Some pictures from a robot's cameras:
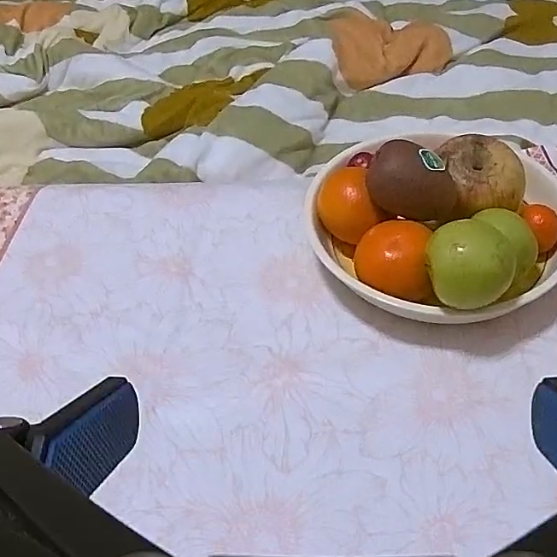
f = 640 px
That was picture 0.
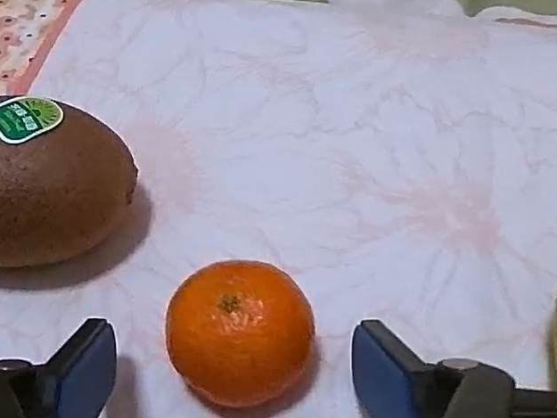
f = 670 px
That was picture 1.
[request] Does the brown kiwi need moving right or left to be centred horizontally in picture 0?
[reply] left
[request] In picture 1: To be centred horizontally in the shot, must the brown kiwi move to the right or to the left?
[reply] right
